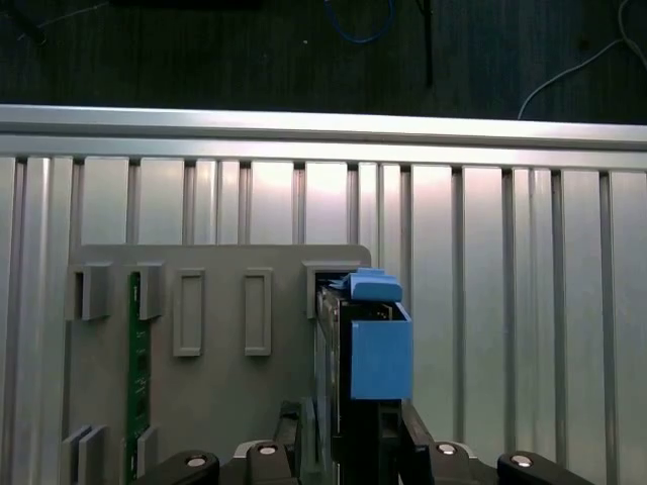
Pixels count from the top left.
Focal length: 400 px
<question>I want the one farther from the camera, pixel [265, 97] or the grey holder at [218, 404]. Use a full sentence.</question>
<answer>As for pixel [265, 97] and the grey holder at [218, 404], the farther away is pixel [265, 97].</answer>
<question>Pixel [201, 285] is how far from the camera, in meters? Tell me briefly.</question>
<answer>The depth of pixel [201, 285] is 0.273 meters.</answer>
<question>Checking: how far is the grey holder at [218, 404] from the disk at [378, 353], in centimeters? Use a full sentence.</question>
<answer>A straight line from the grey holder at [218, 404] to the disk at [378, 353] would be 19.1 centimeters long.</answer>
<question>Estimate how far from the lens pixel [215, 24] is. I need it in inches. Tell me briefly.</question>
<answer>Measured from the camera, pixel [215, 24] is 44.5 inches away.</answer>
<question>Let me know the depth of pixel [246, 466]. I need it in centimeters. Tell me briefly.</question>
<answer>The z-distance from the camera to pixel [246, 466] is 10.3 centimeters.</answer>
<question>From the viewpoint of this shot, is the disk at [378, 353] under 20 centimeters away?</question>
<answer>Yes</answer>
